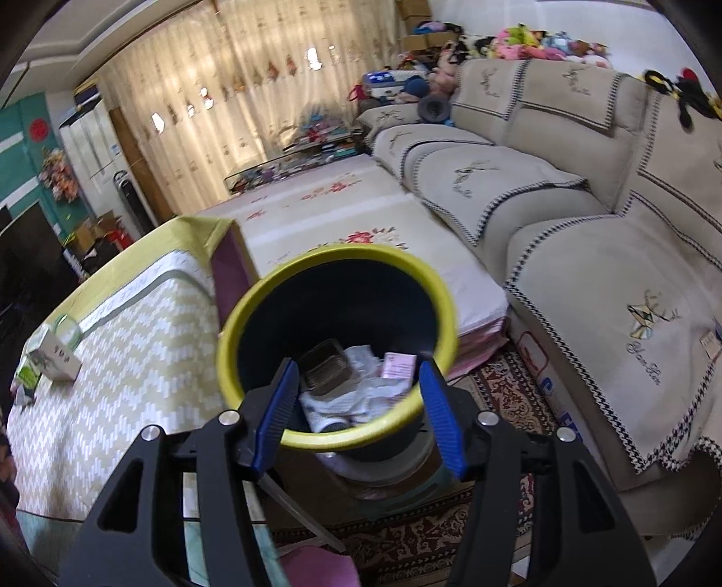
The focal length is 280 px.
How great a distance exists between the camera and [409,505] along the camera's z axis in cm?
59.4

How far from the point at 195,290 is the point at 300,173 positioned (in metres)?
2.18

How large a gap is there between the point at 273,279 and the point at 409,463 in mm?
340

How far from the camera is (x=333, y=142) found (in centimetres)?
222.8

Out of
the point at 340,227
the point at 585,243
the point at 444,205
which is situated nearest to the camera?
the point at 585,243

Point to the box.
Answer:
[52, 355]

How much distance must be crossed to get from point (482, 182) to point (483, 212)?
0.450 ft

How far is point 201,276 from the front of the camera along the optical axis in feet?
1.16

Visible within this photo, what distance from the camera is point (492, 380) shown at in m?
0.83

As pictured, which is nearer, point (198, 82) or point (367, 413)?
point (367, 413)

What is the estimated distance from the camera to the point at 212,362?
25.4 centimetres

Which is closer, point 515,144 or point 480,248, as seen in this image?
point 480,248

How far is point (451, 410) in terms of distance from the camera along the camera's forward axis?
8.0 centimetres

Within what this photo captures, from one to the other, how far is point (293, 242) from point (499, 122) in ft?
4.39

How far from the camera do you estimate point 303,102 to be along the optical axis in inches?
85.80

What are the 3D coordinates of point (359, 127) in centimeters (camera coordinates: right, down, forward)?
(1.8, -158.1, 224.7)

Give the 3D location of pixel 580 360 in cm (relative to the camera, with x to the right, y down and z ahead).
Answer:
(48.0, 13.7, 44.6)

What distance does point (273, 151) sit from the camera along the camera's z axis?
2443 millimetres
